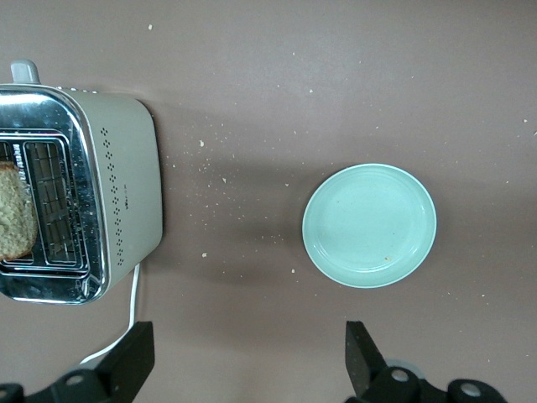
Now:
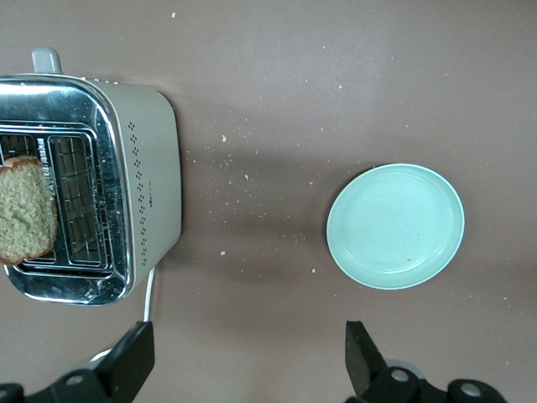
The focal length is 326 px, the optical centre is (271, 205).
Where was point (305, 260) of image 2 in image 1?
[285, 261]
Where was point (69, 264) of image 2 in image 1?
[46, 264]
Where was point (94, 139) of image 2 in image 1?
[66, 144]
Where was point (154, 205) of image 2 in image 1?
[131, 207]
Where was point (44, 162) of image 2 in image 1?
[20, 167]
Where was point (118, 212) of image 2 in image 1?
[91, 213]
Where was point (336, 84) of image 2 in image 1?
[307, 88]
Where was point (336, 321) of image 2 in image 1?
[317, 322]
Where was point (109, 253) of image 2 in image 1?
[84, 253]
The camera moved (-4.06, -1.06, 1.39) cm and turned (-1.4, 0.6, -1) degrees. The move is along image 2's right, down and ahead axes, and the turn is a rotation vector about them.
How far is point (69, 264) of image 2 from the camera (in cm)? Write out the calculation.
Match in image 1: (46, 264)
Lens distortion: small
Corrected for the turn = (46, 264) rotated by (1.4, -0.6, 1) degrees = (41, 252)
Parallax in x = 41 - 69 = -28 px
Pixels from centre = 41 - 271 = -230 px
Depth = (focal length * move right - pixels from centre * move ahead) / parallax = (326 * (-4.06) - (-230) * 1.39) / (-28) = (-1323.56 - (-319.7)) / (-28) = -1003.86 / (-28) = 35.9 cm
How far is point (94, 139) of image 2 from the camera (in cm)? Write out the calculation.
Match in image 1: (66, 144)
Lens distortion: small
Corrected for the turn = (66, 144) rotated by (1.4, -0.6, 1) degrees = (61, 132)
Parallax in x = 61 - 94 = -33 px
Pixels from centre = 61 - 271 = -210 px
Depth = (focal length * move right - pixels from centre * move ahead) / parallax = (326 * (-4.06) - (-210) * 1.39) / (-33) = (-1323.56 - (-291.9)) / (-33) = -1031.66 / (-33) = 31.3 cm
